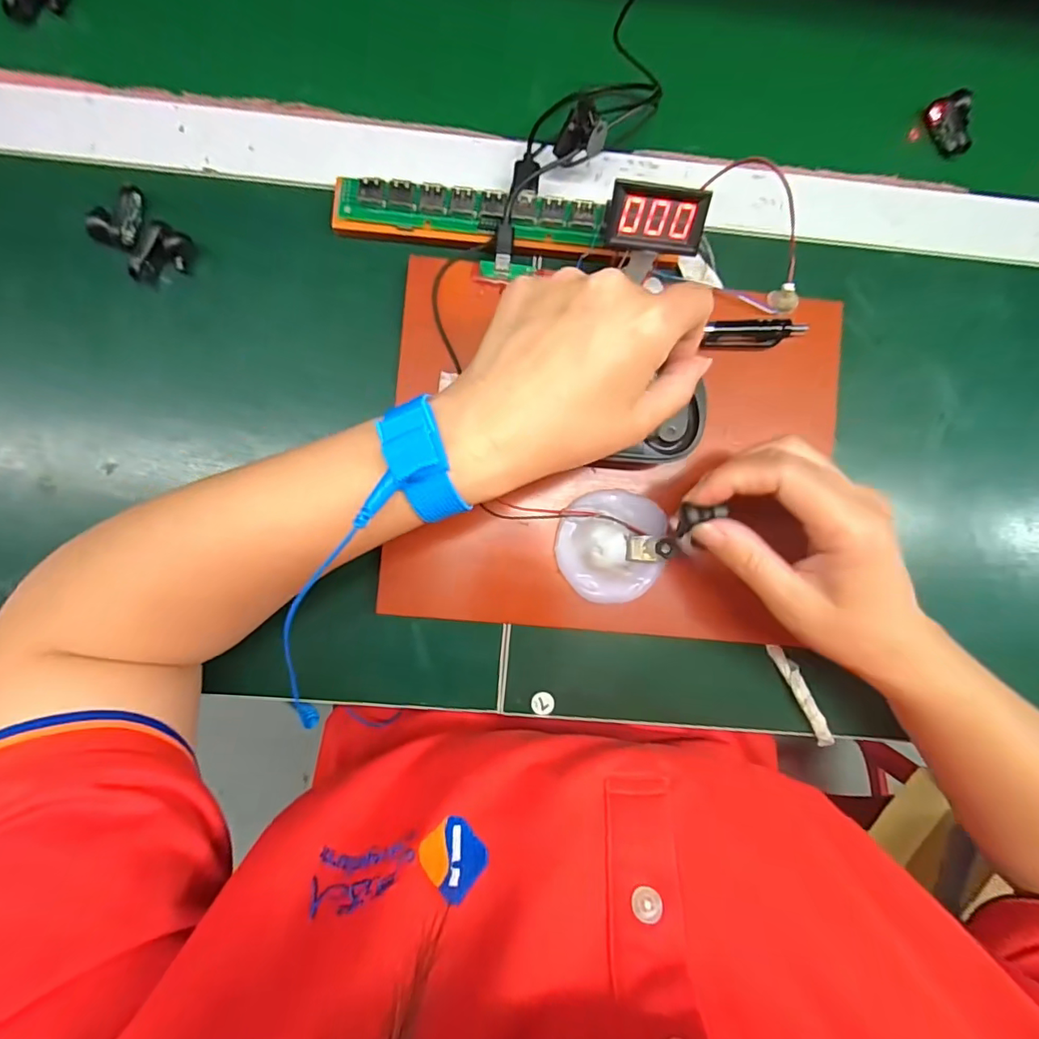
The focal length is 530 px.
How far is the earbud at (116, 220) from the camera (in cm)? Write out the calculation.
Opposite edges: (126, 184), (126, 251)
Physical size: about 3.8 cm
Size in the image = 251 - 184 = 67 px
Distance from the camera = focal length * physical size / size in the image = 530 * 3.8 / 67 = 30.1 cm
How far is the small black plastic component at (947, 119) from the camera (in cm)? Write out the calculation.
Opposite edges: (947, 94), (947, 159)
Physical size: about 3.9 cm
Size in the image = 159 - 94 = 65 px
Distance from the camera = focal length * physical size / size in the image = 530 * 3.9 / 65 = 31.8 cm
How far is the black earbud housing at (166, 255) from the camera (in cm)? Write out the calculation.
Opposite edges: (129, 254), (197, 254)
Physical size: about 3.8 cm
Size in the image = 197 - 129 = 68 px
Distance from the camera = focal length * physical size / size in the image = 530 * 3.8 / 68 = 29.6 cm
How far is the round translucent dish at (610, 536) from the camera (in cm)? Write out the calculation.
Opposite edges: (610, 489), (610, 604)
Physical size: about 6.3 cm
Size in the image = 604 - 489 = 115 px
Distance from the camera = focal length * physical size / size in the image = 530 * 6.3 / 115 = 29.0 cm
